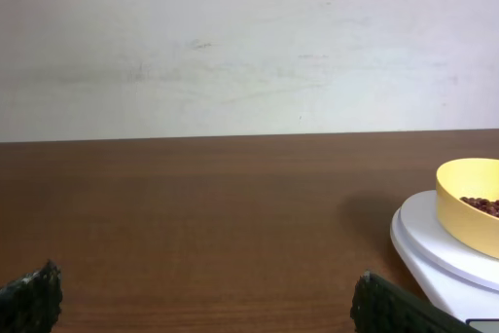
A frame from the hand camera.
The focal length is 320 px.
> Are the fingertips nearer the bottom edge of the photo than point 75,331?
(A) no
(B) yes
(A) no
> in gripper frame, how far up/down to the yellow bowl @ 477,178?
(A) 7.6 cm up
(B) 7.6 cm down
(B) 7.6 cm down
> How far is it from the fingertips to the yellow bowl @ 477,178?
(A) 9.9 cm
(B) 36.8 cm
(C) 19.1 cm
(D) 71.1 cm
(B) 36.8 cm
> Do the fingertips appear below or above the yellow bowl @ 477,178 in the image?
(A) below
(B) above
(A) below
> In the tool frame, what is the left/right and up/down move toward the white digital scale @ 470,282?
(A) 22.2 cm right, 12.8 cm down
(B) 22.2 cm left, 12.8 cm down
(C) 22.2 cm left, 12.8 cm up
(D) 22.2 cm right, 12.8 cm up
(A) 22.2 cm right, 12.8 cm down
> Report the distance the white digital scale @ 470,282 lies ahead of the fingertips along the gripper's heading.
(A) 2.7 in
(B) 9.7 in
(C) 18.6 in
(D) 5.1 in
(D) 5.1 in
